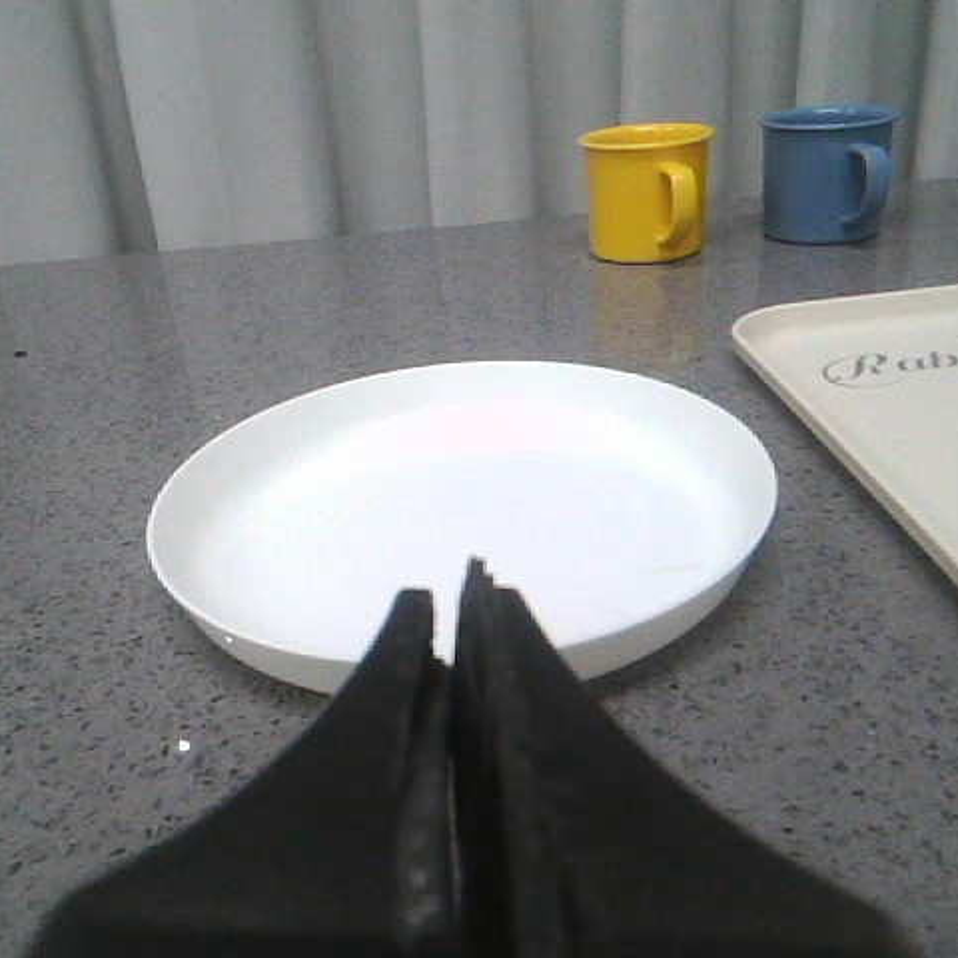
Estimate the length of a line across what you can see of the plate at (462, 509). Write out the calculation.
True span ≈ 17.1 cm
Edges: (146, 541), (775, 507)
Apparent span = √((775 − 146)² + (541 − 507)²) = 630 px
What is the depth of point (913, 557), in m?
0.268
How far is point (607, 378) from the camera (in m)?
0.361
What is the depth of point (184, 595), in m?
0.255
